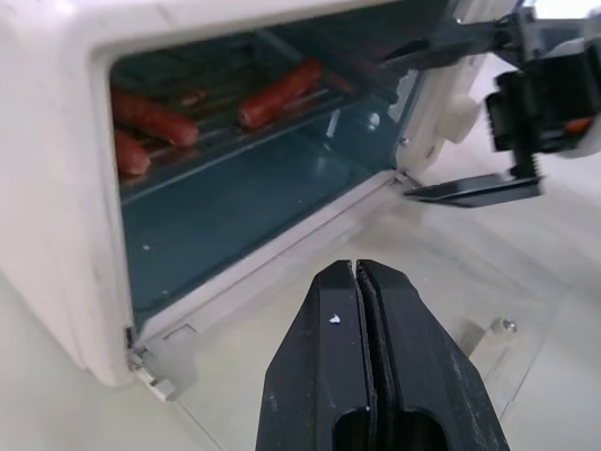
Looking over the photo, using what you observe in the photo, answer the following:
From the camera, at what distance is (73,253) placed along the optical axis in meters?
0.14

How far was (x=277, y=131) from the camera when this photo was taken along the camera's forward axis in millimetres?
280

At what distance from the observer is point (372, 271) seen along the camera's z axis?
0.09 metres

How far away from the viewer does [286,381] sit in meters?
0.07

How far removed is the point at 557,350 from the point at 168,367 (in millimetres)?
251

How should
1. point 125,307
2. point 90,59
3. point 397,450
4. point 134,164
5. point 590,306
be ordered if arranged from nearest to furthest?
point 397,450
point 90,59
point 125,307
point 134,164
point 590,306

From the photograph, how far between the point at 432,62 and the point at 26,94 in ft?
0.72

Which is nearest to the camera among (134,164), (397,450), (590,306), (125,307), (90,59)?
(397,450)

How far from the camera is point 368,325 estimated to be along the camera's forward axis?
7.4 centimetres

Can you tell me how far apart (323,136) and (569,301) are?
0.24 meters

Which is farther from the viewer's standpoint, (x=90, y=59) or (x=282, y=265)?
(x=282, y=265)

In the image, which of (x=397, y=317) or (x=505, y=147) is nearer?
(x=397, y=317)

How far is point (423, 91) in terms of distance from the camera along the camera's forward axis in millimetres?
312

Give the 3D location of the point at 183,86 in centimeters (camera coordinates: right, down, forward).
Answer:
(-7.8, -9.3, 30.0)

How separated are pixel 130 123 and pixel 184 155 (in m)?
0.04

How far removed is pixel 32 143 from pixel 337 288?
100mm

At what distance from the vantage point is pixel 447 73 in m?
0.30

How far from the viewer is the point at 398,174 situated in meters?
0.36

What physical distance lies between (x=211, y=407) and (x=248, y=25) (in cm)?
17.7

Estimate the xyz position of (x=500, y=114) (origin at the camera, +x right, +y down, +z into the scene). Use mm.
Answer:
(118, -66, 259)

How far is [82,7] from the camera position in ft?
0.33

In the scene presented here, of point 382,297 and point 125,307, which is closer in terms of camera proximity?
point 382,297

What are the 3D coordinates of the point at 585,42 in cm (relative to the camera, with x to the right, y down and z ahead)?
(13.0, -8.4, 19.7)
